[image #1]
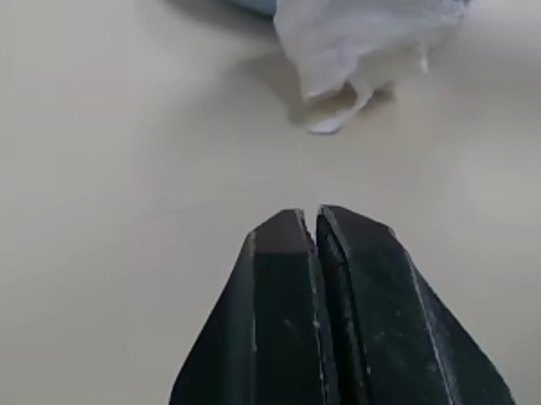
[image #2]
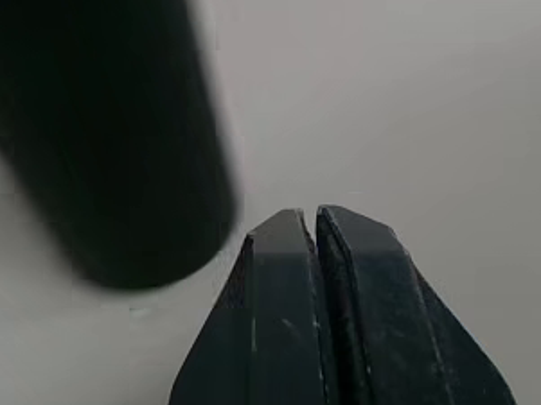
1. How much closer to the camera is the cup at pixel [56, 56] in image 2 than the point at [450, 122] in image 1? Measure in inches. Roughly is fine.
6 in
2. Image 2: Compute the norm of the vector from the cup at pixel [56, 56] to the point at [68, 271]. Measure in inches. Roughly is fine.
approx. 3 in
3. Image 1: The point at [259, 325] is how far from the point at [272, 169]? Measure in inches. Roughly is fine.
approx. 8 in
